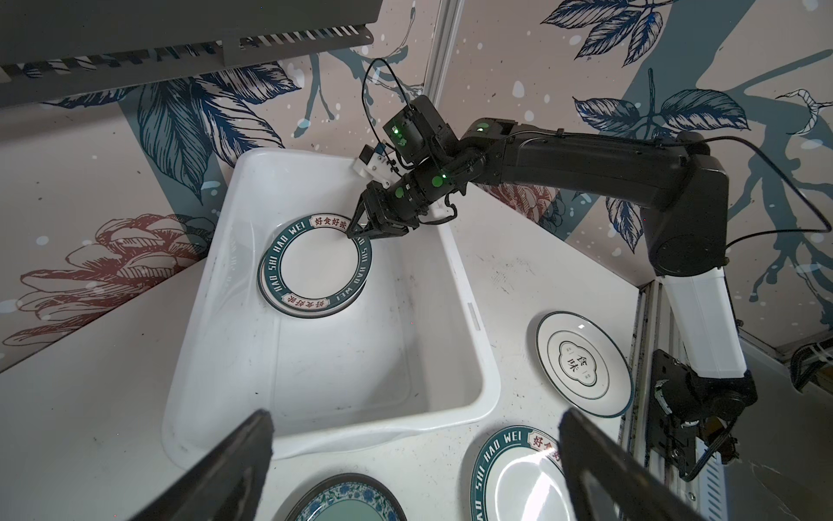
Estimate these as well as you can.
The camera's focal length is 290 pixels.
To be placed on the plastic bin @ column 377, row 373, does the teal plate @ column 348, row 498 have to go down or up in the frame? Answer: up
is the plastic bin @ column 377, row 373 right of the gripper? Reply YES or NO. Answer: NO
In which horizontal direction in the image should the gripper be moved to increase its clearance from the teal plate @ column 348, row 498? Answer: right
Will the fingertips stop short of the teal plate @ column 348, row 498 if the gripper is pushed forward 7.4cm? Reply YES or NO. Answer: YES
